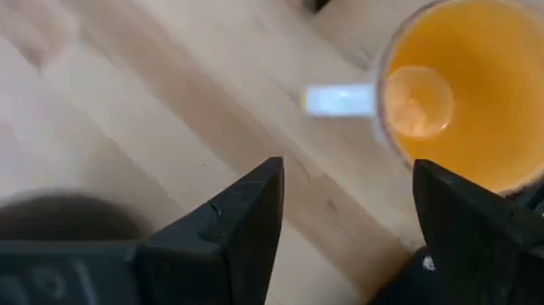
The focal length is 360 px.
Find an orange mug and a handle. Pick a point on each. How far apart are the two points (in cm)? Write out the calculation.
Orange mug: pixel (469, 99), depth: about 20.0 cm
Handle: pixel (337, 100), depth: about 21.4 cm
Difference in the image plane: about 7.3 cm
Depth difference = 21.4 - 20.0 = 1.4 cm
Distance = sqrt(difference in the image plane^2 + depth difference^2) = sqrt(7.3^2 + 1.4^2) = 7.4 cm
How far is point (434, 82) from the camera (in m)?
0.213
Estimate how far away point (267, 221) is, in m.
0.082
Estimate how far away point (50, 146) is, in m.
0.216
